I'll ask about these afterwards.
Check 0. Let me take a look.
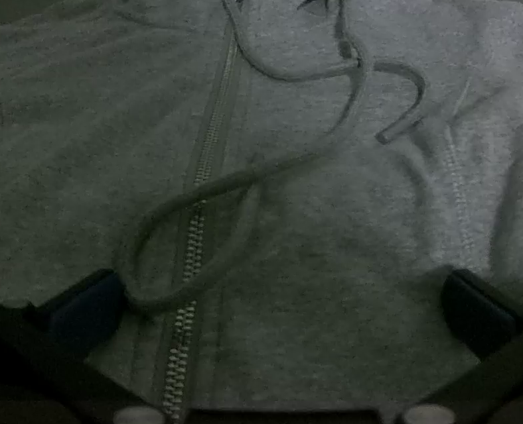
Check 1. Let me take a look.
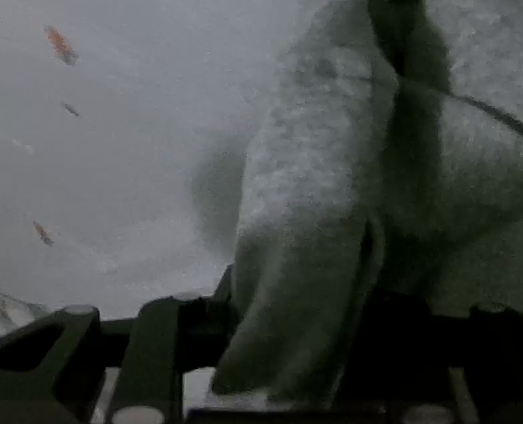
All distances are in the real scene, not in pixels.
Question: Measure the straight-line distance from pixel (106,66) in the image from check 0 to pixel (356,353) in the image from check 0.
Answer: Best guess: 0.220m.

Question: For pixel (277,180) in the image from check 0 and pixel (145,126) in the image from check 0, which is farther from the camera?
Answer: Pixel (145,126) in the image from check 0.

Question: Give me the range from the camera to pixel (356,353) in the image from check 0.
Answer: Roughly 0.141m.

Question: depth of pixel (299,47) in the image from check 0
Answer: Pixel (299,47) in the image from check 0 sits about 0.283m away.

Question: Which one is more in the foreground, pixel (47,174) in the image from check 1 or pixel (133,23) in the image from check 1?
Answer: Pixel (133,23) in the image from check 1 is closest.

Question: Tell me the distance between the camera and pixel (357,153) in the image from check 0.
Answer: It's roughly 0.205m from the lens.

